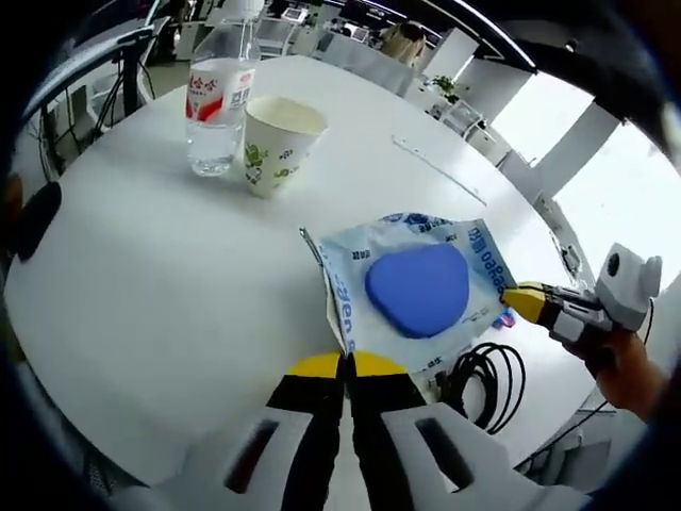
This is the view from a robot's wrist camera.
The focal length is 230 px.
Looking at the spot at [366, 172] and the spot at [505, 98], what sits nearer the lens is the spot at [366, 172].
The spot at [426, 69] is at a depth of 3621 mm.
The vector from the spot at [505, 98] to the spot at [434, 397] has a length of 5051 mm.
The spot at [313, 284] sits 179 mm from the camera.
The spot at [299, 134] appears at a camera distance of 147 mm.
